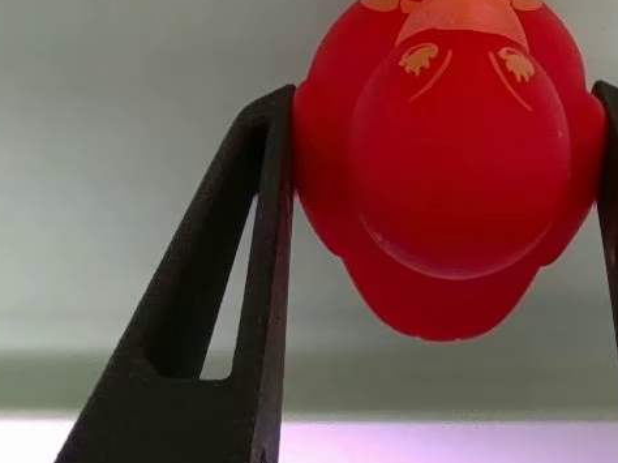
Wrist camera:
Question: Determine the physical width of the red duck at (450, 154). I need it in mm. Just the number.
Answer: 48

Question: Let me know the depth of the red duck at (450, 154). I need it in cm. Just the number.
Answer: 10.7

